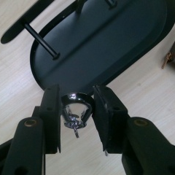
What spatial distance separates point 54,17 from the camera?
295 millimetres

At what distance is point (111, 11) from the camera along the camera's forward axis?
1.030ft

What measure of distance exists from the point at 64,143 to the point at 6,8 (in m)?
0.293

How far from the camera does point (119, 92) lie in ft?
1.094

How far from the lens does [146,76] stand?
33.9cm

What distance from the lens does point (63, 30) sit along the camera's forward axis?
304 millimetres

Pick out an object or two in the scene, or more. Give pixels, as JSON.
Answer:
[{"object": "silver key ring", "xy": [76, 106]}]

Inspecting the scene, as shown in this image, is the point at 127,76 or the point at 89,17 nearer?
the point at 89,17

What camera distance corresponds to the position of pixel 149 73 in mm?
340

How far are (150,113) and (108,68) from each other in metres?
0.127

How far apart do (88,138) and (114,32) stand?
0.722 ft

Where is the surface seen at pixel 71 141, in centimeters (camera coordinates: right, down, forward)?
(-3.5, 11.2, 32.8)

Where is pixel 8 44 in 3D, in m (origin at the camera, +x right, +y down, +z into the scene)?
(-0.155, -0.086, 0.293)

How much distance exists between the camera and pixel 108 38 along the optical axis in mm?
319

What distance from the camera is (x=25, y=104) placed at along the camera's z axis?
30.6 cm

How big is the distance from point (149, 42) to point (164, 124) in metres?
0.171

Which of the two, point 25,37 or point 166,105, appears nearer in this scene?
point 25,37

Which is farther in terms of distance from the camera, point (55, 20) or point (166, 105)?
point (166, 105)
